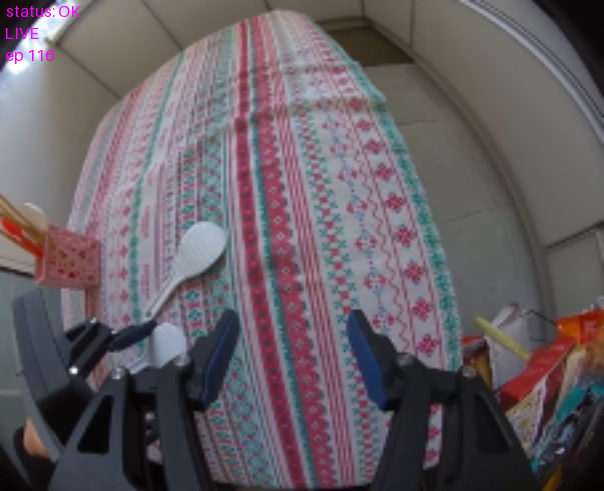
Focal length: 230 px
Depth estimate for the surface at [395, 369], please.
The z-distance from the camera to the surface at [395, 369] is 7.2 centimeters.
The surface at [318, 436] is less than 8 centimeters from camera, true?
no
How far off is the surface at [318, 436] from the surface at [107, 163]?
The direct distance between the surface at [107, 163] and the surface at [318, 436] works out to 53.4 centimeters.
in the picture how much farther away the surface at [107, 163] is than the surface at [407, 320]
The surface at [107, 163] is more remote from the camera than the surface at [407, 320] by 15.8 centimeters.
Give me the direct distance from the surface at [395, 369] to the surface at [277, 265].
distance from the surface at [395, 369] to the surface at [277, 265] is roughly 13.2 centimeters
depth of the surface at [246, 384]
From the viewpoint of this photo, the surface at [246, 384] is 17.6 centimeters away.
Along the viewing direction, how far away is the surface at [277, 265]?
From the lens, the surface at [277, 265] is about 18.9 centimeters away.
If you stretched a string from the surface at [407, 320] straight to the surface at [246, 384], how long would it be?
As the crow flies, the surface at [407, 320] to the surface at [246, 384] is 14.4 centimeters.
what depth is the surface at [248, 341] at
The surface at [248, 341] appears at a camera distance of 18.2 centimeters.
